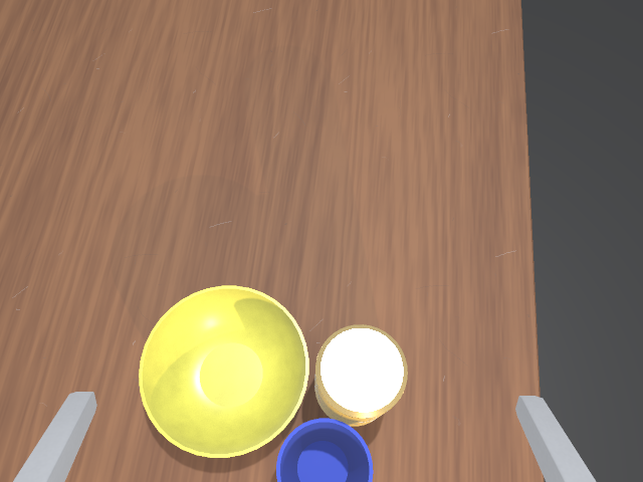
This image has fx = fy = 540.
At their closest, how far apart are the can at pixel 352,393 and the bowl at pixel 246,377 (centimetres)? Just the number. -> 0.6
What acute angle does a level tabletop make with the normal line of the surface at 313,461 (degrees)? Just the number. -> 90
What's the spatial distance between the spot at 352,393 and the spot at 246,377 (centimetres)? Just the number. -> 14.6
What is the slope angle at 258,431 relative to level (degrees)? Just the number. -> 56
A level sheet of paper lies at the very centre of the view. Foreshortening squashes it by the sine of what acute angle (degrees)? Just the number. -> 68
